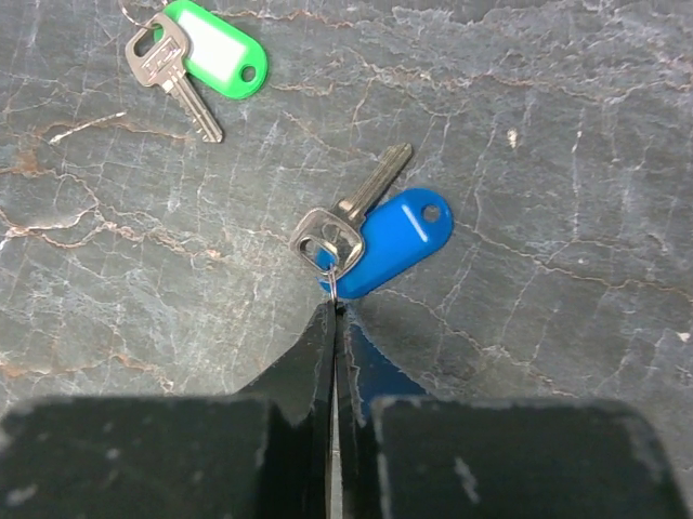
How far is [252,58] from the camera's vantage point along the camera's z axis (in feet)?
0.537

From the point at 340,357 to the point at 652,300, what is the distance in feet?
0.339

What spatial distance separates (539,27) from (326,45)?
7.1cm

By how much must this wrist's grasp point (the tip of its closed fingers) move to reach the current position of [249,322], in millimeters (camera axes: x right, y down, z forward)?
(-30, 5, 13)

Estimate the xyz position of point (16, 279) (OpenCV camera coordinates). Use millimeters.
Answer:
(-128, 8, 179)

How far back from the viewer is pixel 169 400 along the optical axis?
1.34 inches

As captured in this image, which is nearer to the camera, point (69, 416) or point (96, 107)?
point (69, 416)

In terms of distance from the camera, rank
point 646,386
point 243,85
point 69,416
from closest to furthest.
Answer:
point 69,416 → point 646,386 → point 243,85

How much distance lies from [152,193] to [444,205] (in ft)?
0.345

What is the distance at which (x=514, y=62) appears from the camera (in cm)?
15.3

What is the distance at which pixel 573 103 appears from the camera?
150 mm

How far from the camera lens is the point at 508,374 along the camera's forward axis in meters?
0.148

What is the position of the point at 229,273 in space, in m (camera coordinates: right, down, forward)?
(-0.041, 0.005, 0.165)

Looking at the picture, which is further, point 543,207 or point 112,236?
point 112,236

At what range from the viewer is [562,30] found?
151mm

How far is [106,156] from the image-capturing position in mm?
175

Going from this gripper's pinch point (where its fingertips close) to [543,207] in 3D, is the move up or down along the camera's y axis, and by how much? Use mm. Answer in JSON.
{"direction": "up", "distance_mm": 34}

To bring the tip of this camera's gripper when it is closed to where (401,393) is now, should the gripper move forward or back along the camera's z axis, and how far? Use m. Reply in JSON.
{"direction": "back", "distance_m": 0.070}

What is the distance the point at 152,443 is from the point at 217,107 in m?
0.157

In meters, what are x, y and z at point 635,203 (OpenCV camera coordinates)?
(0.089, -0.017, 0.145)

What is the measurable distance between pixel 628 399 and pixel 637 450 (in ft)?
0.435

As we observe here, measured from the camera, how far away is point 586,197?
0.148m

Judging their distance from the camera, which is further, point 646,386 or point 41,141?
point 41,141

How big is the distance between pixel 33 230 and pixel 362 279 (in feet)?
0.427

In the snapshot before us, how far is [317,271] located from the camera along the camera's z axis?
15.8 centimetres

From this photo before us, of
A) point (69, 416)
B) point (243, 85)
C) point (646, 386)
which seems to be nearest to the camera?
point (69, 416)

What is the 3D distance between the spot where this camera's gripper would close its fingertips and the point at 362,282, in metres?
0.013
